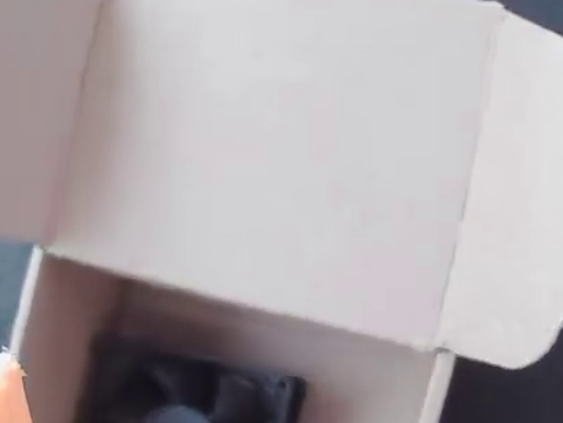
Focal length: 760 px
[request] I want to know how far the point at (519, 234) is from the point at (394, 14). I need it in centimetres. Roughly is fine.
[reply] 9 centimetres
[request] Can you estimate how far the point at (61, 76) is from the point at (289, 66)? I need it in centimetres. Roughly is fine.
[reply] 9 centimetres
[request] Depth reading at the point at (61, 76)? I need it in centimetres. Roughly is fine.
[reply] 29 centimetres
[request] How far from the point at (373, 131) is the point at (401, 218)? I need it in centimetres. Roughly is fine.
[reply] 3 centimetres
[request] Looking at this photo, what's the depth of the point at (373, 131)? I need it in centimetres. Roughly is fine.
[reply] 26 centimetres
